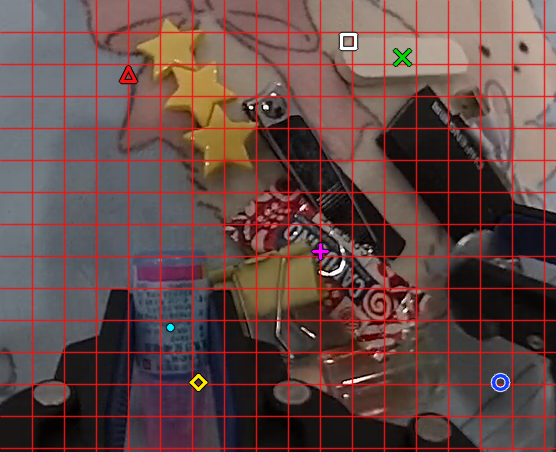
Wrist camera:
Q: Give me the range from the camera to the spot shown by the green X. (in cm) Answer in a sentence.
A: In camera coordinates, the spot shown by the green X has a depth of 15.5 cm.
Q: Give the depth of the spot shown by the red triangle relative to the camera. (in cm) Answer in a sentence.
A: The spot shown by the red triangle lies at roughly 12.7 cm from the camera.
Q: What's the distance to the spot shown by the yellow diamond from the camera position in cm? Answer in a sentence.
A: From the lens, the spot shown by the yellow diamond is about 10.7 cm away.
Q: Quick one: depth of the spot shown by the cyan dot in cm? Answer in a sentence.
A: Relative to the camera, the spot shown by the cyan dot sits at a depth of 10.2 cm.
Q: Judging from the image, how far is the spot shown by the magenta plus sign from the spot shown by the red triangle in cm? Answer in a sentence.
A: Going straight from the spot shown by the magenta plus sign to the spot shown by the red triangle covers 7.6 cm.
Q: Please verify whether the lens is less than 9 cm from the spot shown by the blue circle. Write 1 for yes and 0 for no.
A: 0
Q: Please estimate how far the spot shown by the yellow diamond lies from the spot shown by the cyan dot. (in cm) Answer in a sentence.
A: The estimated distance from the spot shown by the cyan dot to the spot shown by the yellow diamond is 1.7 cm.
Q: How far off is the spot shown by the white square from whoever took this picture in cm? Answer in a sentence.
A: The scene depth at the spot shown by the white square is 14.8 cm.
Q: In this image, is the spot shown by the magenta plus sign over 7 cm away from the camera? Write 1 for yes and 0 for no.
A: 1
